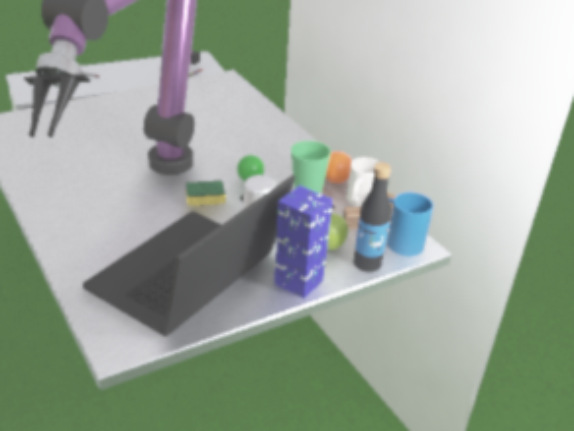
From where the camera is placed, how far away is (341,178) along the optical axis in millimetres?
1712

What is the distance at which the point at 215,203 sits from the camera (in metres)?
1.644

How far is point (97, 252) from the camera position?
1.481m

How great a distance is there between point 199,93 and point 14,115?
50.6 cm

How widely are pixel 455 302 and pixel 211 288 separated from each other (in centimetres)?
80.8

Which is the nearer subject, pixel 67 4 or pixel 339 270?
pixel 67 4

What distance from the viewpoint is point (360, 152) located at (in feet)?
6.927

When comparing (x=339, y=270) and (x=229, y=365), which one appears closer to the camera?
(x=339, y=270)

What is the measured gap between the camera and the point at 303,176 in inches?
64.86

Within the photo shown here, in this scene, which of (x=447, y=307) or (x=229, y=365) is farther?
(x=229, y=365)

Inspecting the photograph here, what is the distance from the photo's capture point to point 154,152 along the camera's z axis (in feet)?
5.749

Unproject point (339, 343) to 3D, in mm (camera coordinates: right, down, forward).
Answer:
(183, 448, 2525)

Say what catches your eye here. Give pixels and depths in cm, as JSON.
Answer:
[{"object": "laptop", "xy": [197, 268], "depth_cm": 123.4}, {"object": "cup", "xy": [309, 170], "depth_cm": 163.3}, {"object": "bottle", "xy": [374, 223], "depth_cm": 140.7}, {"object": "box", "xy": [301, 241], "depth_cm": 132.9}]

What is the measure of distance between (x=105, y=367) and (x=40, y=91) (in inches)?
20.13

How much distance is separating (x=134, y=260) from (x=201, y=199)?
9.81 inches

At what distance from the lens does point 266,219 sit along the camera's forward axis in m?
1.376

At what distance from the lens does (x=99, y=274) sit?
4.615 feet

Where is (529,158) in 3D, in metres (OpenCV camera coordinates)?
(0.514, -0.119, 1.554)
